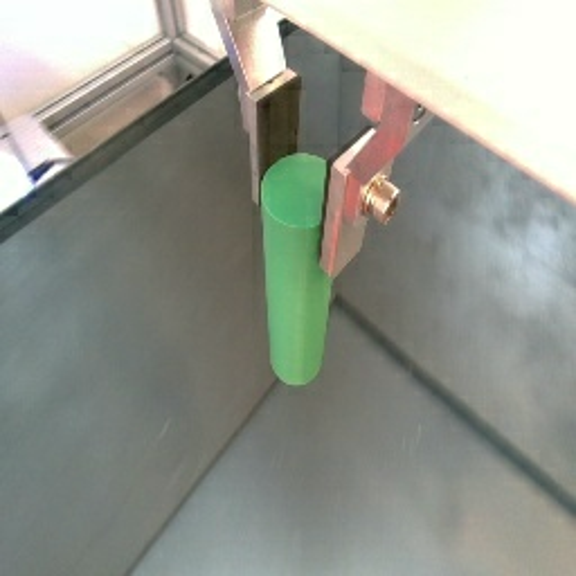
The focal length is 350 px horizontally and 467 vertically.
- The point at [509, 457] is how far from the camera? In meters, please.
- ~0.330m
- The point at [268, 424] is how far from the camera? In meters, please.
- ~0.349m
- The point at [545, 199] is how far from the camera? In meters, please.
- ~0.313m
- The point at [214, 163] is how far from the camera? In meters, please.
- ~0.322m
